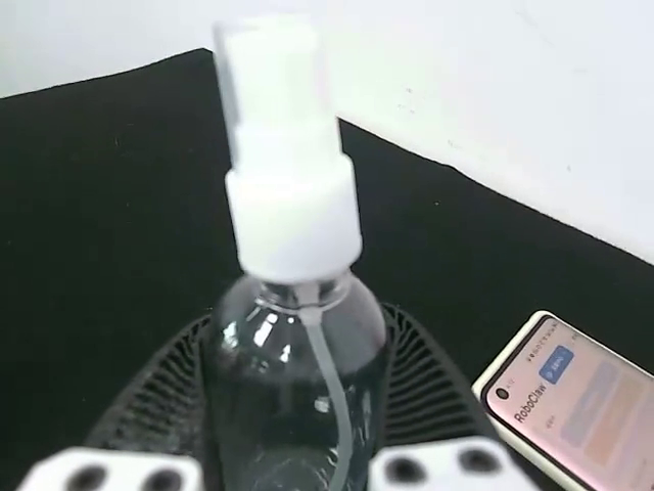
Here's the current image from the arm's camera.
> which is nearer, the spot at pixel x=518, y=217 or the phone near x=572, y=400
phone near x=572, y=400
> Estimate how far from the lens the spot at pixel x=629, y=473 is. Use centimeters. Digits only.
17.6
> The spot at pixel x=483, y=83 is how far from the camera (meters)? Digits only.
0.365
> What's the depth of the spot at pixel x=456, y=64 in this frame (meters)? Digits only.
0.372
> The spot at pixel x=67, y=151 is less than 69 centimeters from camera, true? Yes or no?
Yes
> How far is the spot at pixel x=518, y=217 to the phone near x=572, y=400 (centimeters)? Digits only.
15.6
